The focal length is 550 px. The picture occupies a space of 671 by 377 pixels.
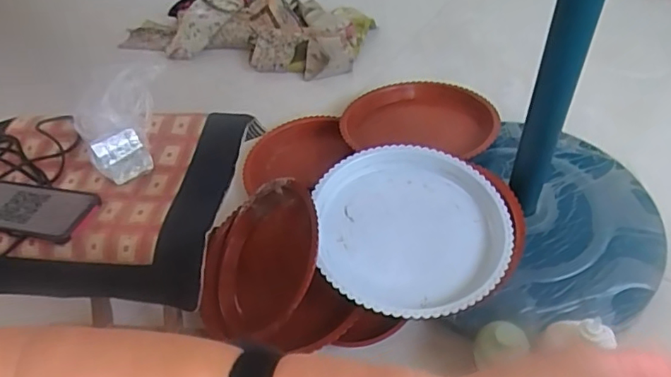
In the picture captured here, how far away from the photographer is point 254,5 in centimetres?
128.0

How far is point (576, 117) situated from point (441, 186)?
0.363 meters

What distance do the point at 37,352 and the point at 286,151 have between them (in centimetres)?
83.6

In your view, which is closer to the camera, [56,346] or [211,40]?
[56,346]

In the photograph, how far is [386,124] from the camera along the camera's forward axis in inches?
42.16

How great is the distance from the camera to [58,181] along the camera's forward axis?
0.690 meters

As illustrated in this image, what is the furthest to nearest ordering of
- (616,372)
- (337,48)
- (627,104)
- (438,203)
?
(337,48) → (627,104) → (438,203) → (616,372)

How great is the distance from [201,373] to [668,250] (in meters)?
0.821

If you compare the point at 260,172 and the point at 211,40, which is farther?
the point at 211,40

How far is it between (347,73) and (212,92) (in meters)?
0.309

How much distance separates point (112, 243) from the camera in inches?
24.03

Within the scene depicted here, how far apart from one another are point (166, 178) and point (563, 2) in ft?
1.671

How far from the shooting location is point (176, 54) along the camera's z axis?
1.266 m

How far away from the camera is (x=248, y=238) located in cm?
86.0

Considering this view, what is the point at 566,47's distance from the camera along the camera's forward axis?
0.648 metres

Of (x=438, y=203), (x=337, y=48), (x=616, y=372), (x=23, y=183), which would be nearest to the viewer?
(x=616, y=372)

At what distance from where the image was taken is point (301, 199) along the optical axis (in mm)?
795

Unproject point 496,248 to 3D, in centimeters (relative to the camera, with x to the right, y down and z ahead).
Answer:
(22.2, 8.3, 75.4)

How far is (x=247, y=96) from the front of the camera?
122.3cm

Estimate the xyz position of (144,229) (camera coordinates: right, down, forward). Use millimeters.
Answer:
(-216, 46, 618)

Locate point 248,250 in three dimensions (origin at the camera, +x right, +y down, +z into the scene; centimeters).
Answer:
(-13.6, 9.6, 85.2)

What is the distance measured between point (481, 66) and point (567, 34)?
1.951 ft

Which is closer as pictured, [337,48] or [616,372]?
[616,372]
